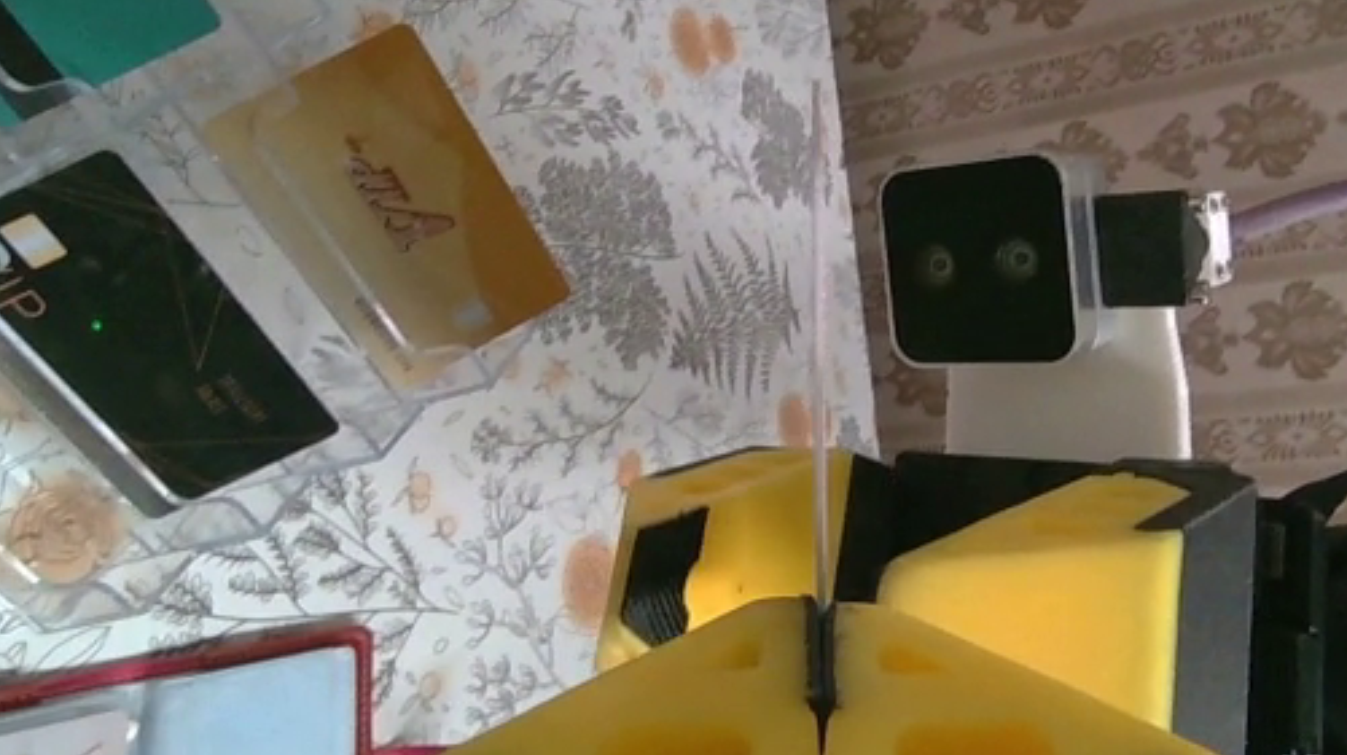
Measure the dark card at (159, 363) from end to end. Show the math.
Actual size ≈ 8.3 cm
Edge pixels: (17, 191), (249, 473)
Size in pixels = √((249 - 17)² + (473 - 191)²) = 365 px
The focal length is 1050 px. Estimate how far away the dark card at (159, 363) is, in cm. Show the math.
Depth = focal length × actual size / size in pixels = 1050 × 8.3 / 365 = 23.9 cm
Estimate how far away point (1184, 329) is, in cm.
74.1
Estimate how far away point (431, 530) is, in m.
0.38
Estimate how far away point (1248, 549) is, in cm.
14.7
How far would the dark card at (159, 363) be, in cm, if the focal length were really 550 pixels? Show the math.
Depth = focal length × actual size / size in pixels = 550 × 8.3 / 365 = 12.5 cm
